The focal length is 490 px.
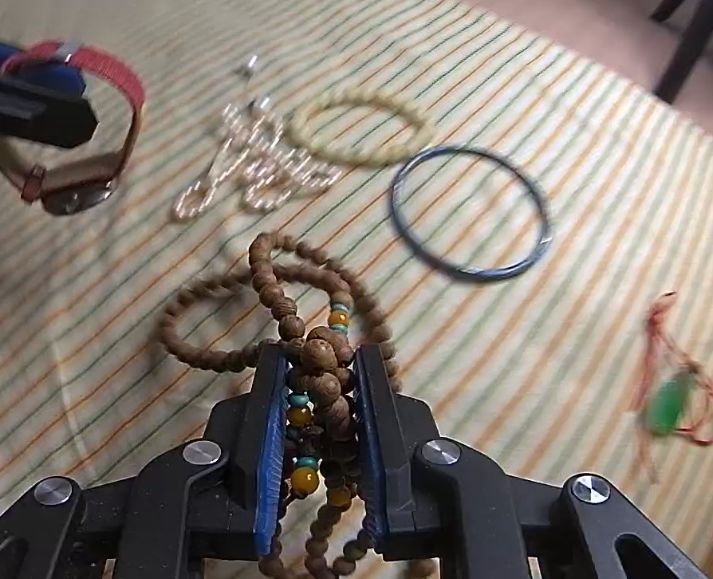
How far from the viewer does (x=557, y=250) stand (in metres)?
0.20

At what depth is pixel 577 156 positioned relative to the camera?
0.723 ft

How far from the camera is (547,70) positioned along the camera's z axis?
252 millimetres

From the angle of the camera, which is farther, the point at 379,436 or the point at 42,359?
the point at 42,359

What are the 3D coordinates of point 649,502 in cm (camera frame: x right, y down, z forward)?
(10.9, 8.2, 14.7)

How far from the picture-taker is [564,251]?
0.638ft

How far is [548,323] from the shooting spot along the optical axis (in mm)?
179

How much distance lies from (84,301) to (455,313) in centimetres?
14.5

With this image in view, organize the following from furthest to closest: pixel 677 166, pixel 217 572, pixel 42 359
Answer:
1. pixel 677 166
2. pixel 42 359
3. pixel 217 572

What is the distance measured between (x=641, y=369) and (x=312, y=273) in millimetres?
136

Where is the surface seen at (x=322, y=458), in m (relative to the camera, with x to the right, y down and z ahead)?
(-0.008, 0.041, 0.114)

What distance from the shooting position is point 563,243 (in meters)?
0.20

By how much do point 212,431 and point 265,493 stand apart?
2.2cm

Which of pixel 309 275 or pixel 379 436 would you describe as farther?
pixel 309 275

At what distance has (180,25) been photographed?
256 millimetres

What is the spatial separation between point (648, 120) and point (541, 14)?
115 mm

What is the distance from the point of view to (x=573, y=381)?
169mm
